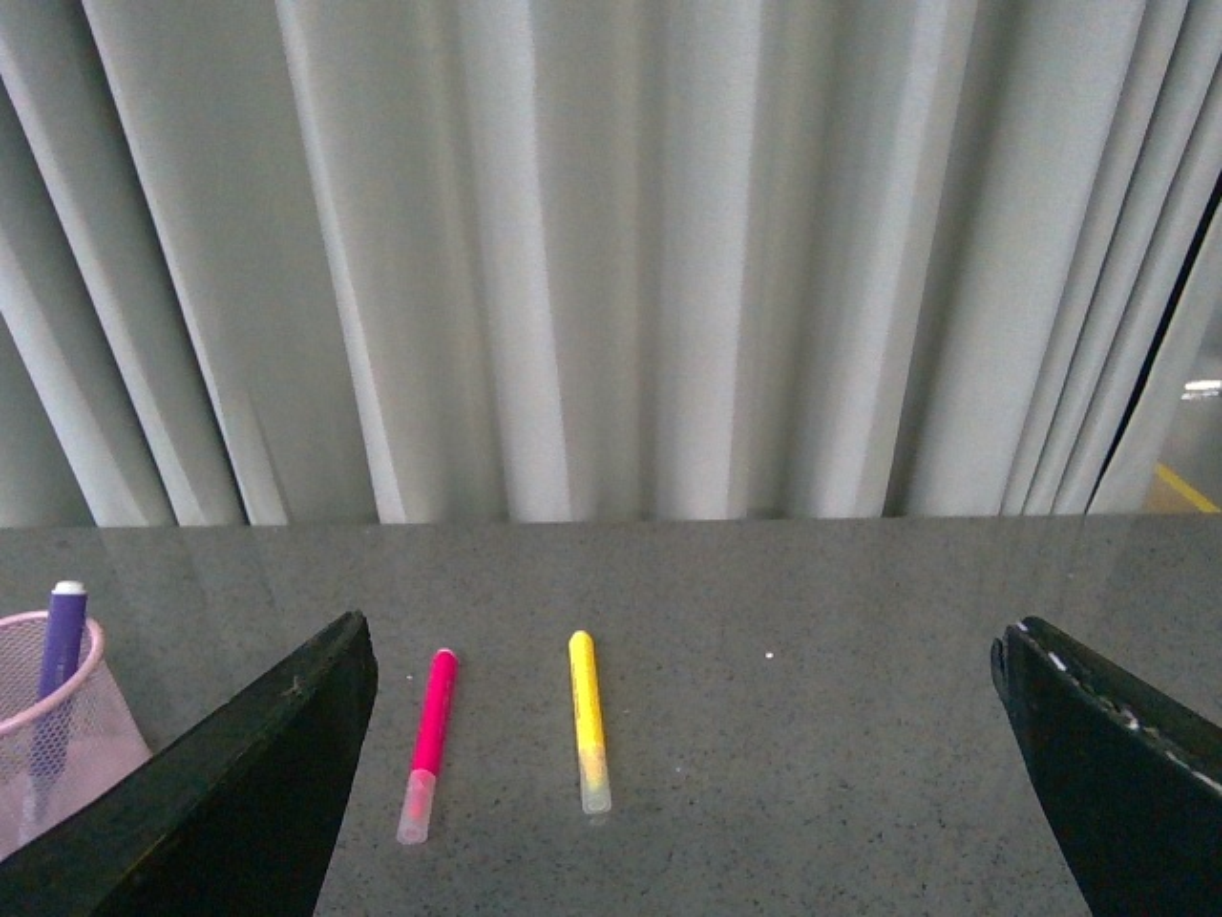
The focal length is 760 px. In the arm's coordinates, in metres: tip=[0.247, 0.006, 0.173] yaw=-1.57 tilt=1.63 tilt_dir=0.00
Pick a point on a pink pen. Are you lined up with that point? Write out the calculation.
Pink pen: at (430, 740)
Going straight down, the gripper lands: below the picture
Offset right in the picture ~ -0.121 m
Offset up in the picture ~ 0.240 m
Picture right, in the arm's axes = (cos(yaw), sin(yaw)) = (cos(-1.57), sin(-1.57)) = (0.001, -1.000)
Picture up, in the arm's axes = (-sin(yaw), cos(yaw)) = (1.000, 0.001)
Move = offset right * picture right + offset up * picture up = -0.121 * (0.001, -1.000) + 0.240 * (1.000, 0.001) = (0.240, 0.121) m
New position = tip + move = (0.247, 0.006) + (0.240, 0.121) = (0.487, 0.127) m
Length of the move = sqrt(0.240**2 + 0.121**2) = 0.269 m
Lined up (within 0.02 m)? 0.269 >= 0.02, so no
